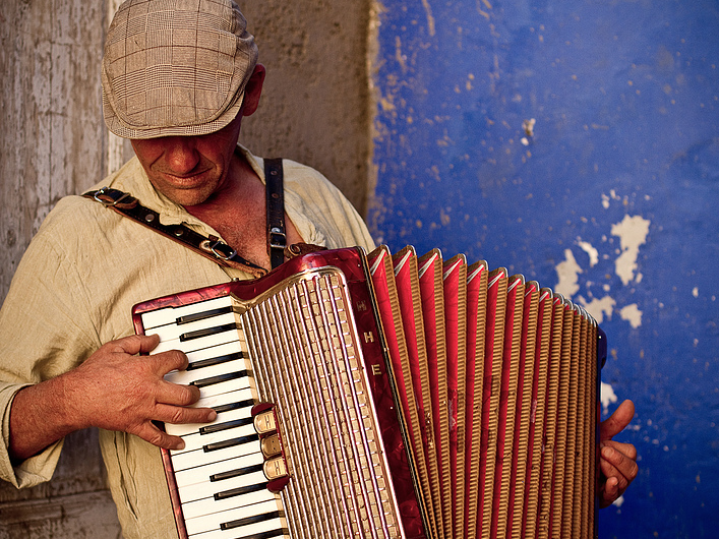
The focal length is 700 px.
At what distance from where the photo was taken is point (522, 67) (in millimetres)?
2529

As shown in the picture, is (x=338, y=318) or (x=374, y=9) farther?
(x=374, y=9)

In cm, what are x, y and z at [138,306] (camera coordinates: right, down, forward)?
(-42, 7, 131)

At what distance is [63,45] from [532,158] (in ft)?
5.27

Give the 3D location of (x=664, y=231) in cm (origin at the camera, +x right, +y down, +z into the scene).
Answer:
(102, -13, 233)

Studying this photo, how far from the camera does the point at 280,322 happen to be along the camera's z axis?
1213 millimetres

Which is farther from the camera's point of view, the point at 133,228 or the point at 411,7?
the point at 411,7

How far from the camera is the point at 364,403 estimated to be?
114cm

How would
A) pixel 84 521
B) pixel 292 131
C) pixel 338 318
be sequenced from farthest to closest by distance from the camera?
pixel 292 131 > pixel 84 521 > pixel 338 318

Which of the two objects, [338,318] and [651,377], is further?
[651,377]

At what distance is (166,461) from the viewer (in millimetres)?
1286

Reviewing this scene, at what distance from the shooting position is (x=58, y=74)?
211cm

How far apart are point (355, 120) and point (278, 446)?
1.87 m

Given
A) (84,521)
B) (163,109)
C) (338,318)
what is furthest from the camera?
(84,521)

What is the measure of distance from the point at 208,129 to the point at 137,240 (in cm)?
31

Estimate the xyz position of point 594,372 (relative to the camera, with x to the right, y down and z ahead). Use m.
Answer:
(0.51, 0.23, 1.52)

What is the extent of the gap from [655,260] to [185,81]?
1671mm

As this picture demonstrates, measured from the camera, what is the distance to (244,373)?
50.3 inches

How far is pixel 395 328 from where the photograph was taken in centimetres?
119

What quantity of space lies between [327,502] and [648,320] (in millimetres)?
1571

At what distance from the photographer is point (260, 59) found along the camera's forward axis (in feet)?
8.37

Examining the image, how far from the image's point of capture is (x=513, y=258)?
8.29ft

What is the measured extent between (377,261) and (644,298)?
147cm
